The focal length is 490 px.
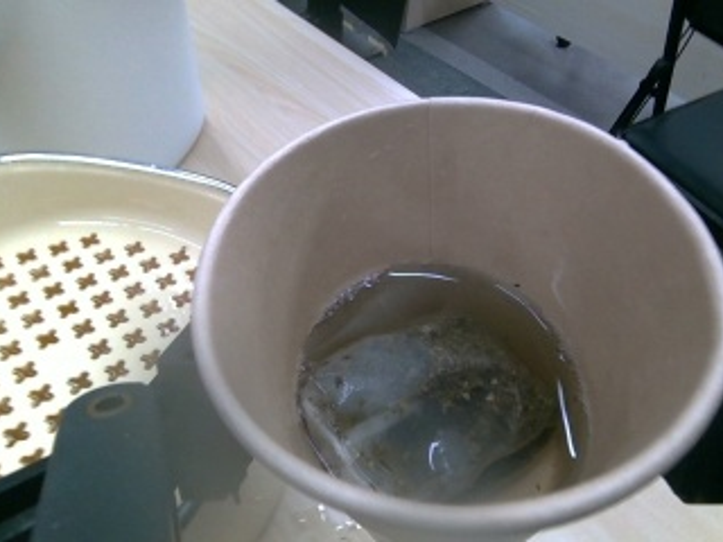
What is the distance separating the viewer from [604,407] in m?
0.090

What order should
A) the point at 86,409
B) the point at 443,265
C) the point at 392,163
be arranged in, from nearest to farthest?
the point at 86,409
the point at 392,163
the point at 443,265

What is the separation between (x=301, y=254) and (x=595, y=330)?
0.060 meters

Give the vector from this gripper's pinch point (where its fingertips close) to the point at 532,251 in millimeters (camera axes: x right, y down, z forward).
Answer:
(23, -11, -4)

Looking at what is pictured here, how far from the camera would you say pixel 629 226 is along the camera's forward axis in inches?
3.17

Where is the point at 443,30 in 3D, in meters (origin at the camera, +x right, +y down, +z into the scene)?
(0.320, -0.931, 1.876)

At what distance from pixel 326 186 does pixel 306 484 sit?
5.7cm

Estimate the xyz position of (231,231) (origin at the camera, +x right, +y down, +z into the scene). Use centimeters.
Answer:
(-2.0, -0.6, 7.6)

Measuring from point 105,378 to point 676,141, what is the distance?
0.949 metres

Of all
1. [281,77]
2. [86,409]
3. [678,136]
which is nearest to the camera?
[86,409]

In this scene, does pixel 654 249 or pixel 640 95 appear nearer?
pixel 654 249

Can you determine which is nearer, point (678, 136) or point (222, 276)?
point (222, 276)

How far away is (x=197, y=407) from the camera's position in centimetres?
7.4

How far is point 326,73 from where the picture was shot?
472 millimetres

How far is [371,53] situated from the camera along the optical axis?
1.704 meters

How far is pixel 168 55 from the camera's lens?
326mm

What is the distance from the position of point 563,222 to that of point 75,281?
0.574ft

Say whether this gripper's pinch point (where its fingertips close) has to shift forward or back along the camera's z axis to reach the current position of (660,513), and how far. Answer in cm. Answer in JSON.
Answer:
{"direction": "forward", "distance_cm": 12.8}

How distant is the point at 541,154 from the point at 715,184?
34.09 inches

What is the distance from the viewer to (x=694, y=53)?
117.4 centimetres

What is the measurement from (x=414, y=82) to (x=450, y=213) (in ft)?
5.448

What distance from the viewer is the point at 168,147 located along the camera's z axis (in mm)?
359

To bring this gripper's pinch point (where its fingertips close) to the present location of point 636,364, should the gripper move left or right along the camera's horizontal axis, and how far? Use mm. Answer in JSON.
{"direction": "right", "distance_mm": 32}

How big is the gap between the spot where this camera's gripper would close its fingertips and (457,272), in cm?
1.9

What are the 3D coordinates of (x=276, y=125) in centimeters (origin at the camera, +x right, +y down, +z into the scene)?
(-7.1, -12.3, 41.9)

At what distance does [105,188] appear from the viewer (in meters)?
0.197

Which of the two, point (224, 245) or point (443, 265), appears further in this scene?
point (443, 265)
